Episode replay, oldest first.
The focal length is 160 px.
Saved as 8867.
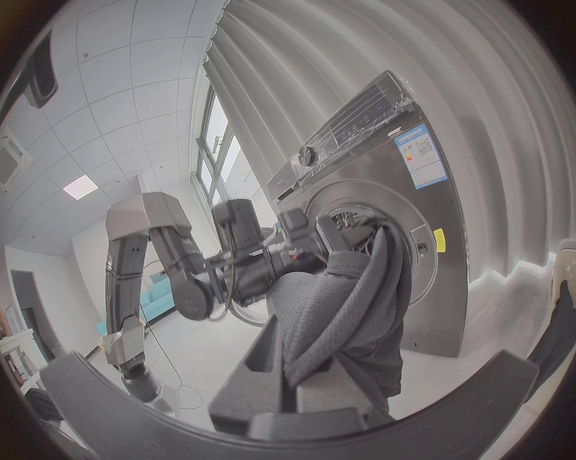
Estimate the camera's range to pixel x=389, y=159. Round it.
0.3 metres
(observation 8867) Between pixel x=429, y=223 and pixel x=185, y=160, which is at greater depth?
pixel x=185, y=160
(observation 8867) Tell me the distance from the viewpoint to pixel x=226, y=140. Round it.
2.0 metres
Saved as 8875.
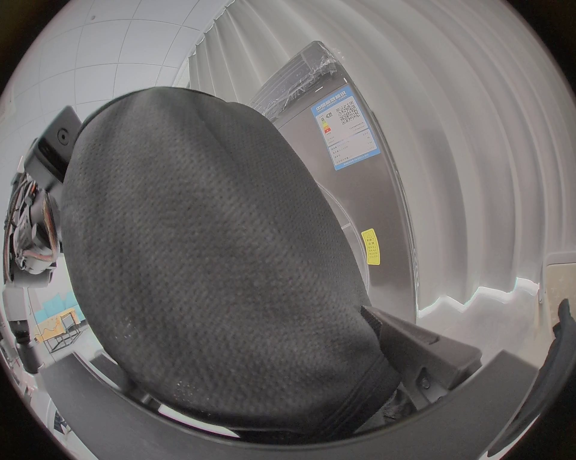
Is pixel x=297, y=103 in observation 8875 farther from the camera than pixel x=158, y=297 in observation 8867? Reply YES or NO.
NO
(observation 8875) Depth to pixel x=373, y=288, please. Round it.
0.2 metres
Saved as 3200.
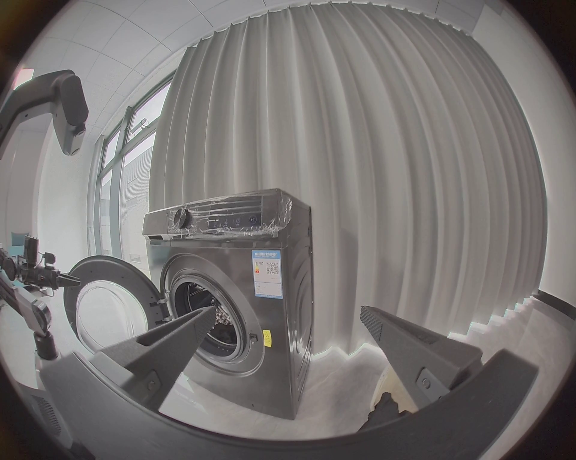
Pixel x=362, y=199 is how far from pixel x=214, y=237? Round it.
0.6 metres
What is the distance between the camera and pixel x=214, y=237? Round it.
0.4 metres
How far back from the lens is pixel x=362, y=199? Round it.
0.7 metres
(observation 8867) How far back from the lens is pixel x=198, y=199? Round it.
3.8 metres
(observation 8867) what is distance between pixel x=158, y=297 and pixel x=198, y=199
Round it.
2.6 metres
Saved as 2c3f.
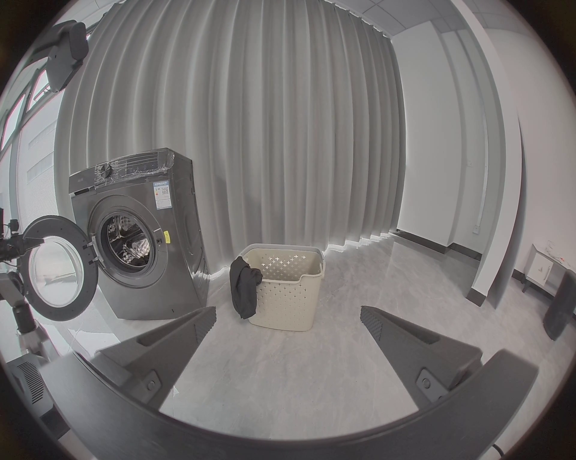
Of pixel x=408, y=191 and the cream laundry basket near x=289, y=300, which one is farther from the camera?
pixel x=408, y=191
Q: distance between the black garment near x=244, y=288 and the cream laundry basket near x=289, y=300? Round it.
0.2 metres
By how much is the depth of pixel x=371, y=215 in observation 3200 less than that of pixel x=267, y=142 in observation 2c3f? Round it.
0.3 metres
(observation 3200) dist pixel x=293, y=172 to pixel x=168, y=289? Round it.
0.8 metres
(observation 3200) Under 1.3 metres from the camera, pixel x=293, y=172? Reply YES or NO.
YES
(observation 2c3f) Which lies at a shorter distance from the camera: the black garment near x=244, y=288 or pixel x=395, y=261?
the black garment near x=244, y=288
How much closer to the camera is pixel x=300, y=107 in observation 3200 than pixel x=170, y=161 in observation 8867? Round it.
1.9 metres
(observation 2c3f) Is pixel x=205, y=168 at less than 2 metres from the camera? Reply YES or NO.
YES
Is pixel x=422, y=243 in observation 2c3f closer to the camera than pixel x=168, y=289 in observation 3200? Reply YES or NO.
NO
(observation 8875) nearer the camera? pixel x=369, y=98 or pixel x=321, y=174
pixel x=321, y=174
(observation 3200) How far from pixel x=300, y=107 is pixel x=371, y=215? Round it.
0.7 metres
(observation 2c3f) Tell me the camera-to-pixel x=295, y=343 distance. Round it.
0.6 metres
